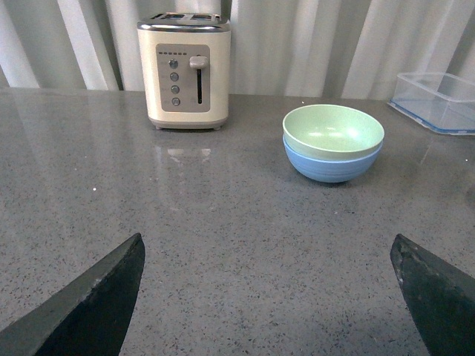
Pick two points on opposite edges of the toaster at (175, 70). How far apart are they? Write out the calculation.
Real size ~ 14.4 cm
Opposite edges: (142, 70), (228, 70)
Size in the image = 228 - 142 = 86 px
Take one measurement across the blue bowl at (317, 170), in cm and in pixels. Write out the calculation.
Real size ~ 11.1 cm
Opposite edges: (288, 159), (372, 163)
Size in the image = sqrt((372 - 288)**2 + (163 - 159)**2) = 84 px
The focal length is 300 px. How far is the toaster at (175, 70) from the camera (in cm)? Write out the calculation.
Distance from the camera = focal length * real size / size in the image = 300 * 14.4 / 86 = 50.2 cm
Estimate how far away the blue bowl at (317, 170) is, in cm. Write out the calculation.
Distance from the camera = focal length * real size / size in the image = 300 * 11.1 / 84 = 39.6 cm
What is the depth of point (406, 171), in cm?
46.5
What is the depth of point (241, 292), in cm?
26.6
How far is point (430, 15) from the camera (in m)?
0.695
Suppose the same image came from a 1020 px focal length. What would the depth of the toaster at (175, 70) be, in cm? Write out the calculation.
Distance from the camera = focal length * real size / size in the image = 1020 * 14.4 / 86 = 170.8 cm
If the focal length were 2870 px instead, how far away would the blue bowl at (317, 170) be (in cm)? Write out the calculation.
Distance from the camera = focal length * real size / size in the image = 2870 * 11.1 / 84 = 379.2 cm
